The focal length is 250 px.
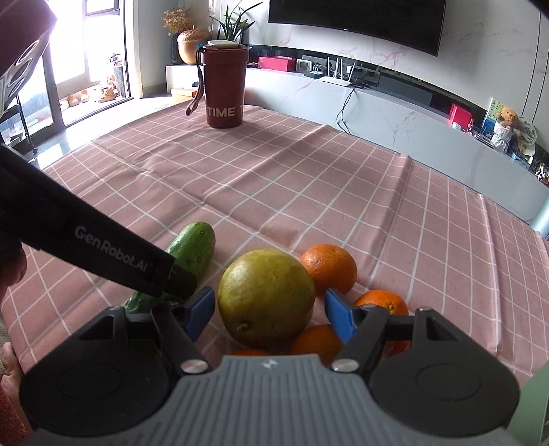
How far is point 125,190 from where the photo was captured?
299 mm

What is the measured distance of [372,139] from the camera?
1502 millimetres

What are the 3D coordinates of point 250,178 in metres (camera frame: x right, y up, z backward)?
(-0.026, 0.067, -0.326)

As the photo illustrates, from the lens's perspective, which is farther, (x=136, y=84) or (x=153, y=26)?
(x=136, y=84)

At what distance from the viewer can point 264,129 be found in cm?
45.8

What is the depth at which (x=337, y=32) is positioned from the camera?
1364mm

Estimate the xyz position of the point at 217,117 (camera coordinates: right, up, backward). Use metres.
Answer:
(-0.098, 0.210, -0.438)

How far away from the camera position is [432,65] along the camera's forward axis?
1167mm

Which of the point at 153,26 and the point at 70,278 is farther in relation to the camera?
the point at 153,26

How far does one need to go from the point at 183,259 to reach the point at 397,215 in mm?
254

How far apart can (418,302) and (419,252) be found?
7.0 cm

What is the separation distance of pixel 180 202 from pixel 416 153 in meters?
1.564

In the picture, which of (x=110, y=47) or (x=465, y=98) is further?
(x=110, y=47)

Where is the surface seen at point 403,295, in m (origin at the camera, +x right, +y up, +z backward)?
(0.121, -0.059, -0.208)

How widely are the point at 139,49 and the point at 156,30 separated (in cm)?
25.5

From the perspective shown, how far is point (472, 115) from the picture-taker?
1.217 metres

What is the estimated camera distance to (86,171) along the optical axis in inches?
13.04

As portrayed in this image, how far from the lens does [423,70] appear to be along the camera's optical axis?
48.40 inches

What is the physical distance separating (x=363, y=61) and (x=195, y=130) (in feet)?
5.251

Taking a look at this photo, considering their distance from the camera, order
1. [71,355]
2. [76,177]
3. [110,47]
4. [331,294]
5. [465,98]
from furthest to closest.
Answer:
[110,47]
[465,98]
[76,177]
[331,294]
[71,355]

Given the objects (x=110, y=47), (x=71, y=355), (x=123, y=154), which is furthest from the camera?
(x=110, y=47)

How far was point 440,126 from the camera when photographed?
1199 mm

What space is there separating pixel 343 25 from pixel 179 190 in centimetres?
171.1
